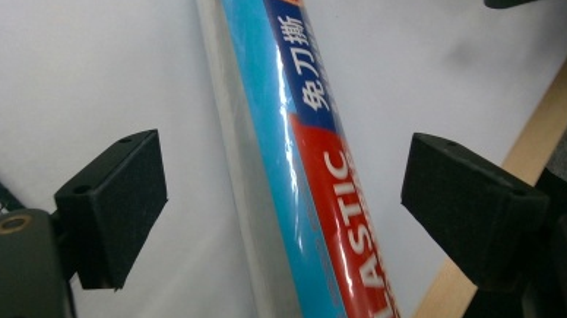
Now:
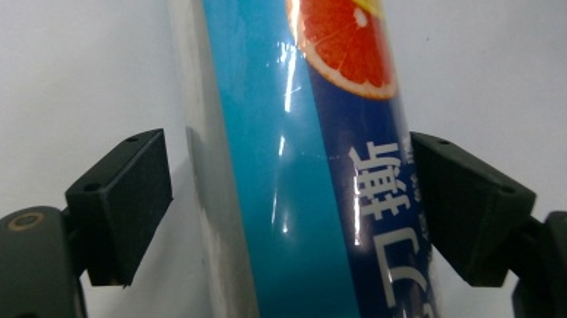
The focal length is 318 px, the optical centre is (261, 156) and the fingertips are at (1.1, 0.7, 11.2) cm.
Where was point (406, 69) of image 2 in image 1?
[327, 41]
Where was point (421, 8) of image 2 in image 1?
[331, 1]
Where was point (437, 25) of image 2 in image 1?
[341, 10]
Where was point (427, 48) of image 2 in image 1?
[338, 23]
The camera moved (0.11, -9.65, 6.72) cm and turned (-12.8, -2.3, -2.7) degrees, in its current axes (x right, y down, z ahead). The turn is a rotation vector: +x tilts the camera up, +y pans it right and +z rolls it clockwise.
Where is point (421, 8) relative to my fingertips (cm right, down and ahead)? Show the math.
Same point in image 1: (331, 1)
Lens distortion: small
With the camera's turn undone = (331, 1) rotated by (12.8, 2.3, 2.7) degrees = (367, -97)
Disparity in y = -97 - 8 = -105 px
Pixels from centre = -97 - 156 = -253 px
Depth = (focal length * move down - pixels from centre * move ahead) / disparity = (318 * (-9.65) - (-253) * 6.72) / (-105) = (-3068.7 - (-1700.16)) / (-105) = -1368.54 / (-105) = 13.0 cm
Right of the camera ≈ 6.6 cm
Down from the camera ≈ -6.2 cm
Offset = (right, down, depth) - fingertips = (6.6, -6.2, 13.0) - (1.1, 0.7, 11.2) = (5.5, -6.9, 1.8) cm
Between the fingers? no
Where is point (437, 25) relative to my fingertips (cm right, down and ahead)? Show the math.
Same point in image 1: (341, 10)
Lens distortion: small
With the camera's turn undone = (341, 10) rotated by (12.8, 2.3, 2.7) degrees = (377, -85)
Disparity in y = -85 - 25 = -110 px
Pixels from centre = -85 - 156 = -241 px
Depth = (focal length * move down - pixels from centre * move ahead) / disparity = (318 * (-9.65) - (-241) * 6.72) / (-110) = (-3068.7 - (-1619.52)) / (-110) = -1449.18 / (-110) = 13.2 cm
Right of the camera = (x - centre x) * depth / focal length = (437 - 261) * 13.2 / 318 = 7.3 cm
Down from the camera = (y - centre y) * depth / focal length = (25 - 156) * 13.2 / 318 = -5.4 cm
Offset = (right, down, depth) - fingertips = (7.3, -5.4, 13.2) - (1.1, 0.7, 11.2) = (6.2, -6.1, 2.0) cm
Between the fingers? no
